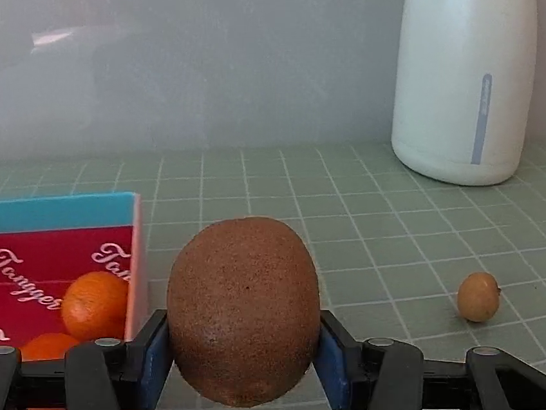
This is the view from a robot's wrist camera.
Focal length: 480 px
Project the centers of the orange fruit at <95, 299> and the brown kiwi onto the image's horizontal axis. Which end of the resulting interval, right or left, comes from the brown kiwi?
Right.
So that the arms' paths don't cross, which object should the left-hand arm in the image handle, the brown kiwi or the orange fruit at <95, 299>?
The orange fruit.
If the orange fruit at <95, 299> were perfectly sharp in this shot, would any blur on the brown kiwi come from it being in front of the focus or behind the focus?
In front of the focus.
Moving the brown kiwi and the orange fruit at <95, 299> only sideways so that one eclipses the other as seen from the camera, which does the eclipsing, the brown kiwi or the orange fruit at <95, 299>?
The brown kiwi.
